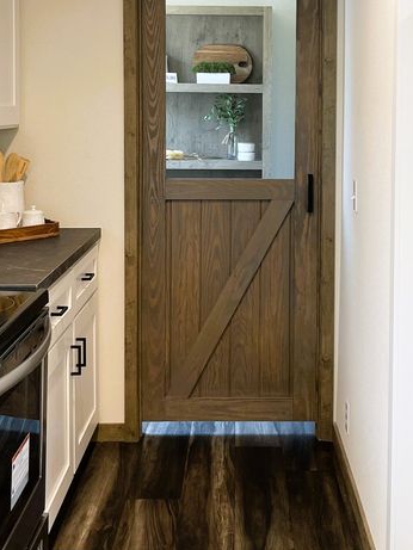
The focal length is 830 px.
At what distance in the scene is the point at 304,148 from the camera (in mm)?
3630

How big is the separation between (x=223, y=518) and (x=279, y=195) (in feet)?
4.44

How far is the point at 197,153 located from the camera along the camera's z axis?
3.66 m

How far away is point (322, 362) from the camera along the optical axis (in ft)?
12.4

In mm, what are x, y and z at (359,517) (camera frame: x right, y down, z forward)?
(529, 820, 2975)

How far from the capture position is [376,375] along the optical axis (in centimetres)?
262

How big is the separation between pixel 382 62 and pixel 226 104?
1287mm

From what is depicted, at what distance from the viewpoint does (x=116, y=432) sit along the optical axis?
12.5 ft

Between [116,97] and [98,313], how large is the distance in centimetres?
94

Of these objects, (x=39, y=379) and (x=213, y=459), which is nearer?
(x=39, y=379)

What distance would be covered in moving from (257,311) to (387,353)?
1.43 metres

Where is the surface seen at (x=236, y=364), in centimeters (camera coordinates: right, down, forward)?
(14, 39, 385)

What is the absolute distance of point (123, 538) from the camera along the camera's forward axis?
300 centimetres

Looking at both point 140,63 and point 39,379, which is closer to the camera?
point 39,379

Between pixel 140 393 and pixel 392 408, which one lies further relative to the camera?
pixel 140 393

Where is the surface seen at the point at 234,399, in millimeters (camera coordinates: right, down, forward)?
(130, 549, 3867)

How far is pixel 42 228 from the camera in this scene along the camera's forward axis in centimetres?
333

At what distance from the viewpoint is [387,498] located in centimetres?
241

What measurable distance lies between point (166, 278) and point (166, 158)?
1.77ft

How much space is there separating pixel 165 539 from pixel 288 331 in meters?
1.15

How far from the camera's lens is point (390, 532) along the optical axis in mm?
2386
